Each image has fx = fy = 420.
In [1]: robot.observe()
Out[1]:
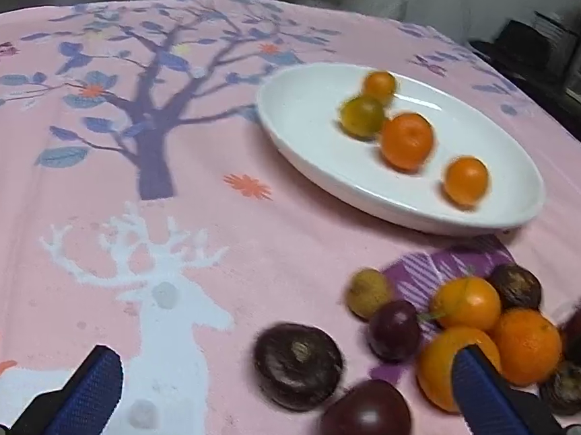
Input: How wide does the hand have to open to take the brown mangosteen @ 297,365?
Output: Approx. 40 millimeters.
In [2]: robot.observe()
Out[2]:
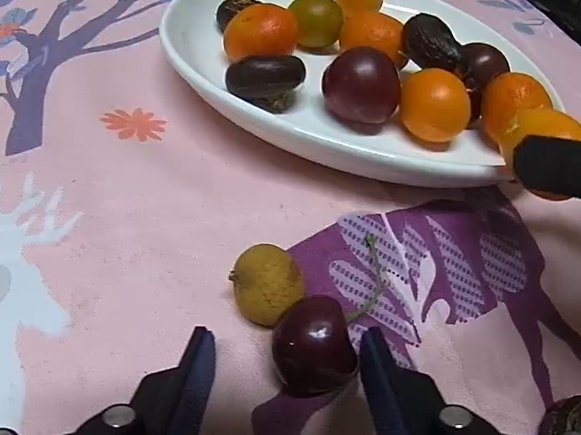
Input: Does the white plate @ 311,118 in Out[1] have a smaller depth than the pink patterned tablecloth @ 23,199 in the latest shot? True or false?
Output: False.
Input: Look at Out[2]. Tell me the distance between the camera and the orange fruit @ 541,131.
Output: Approx. 124 millimeters.
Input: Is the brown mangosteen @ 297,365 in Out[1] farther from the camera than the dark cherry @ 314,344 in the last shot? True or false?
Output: True.
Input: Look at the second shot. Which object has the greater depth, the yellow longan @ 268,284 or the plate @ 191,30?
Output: The plate.
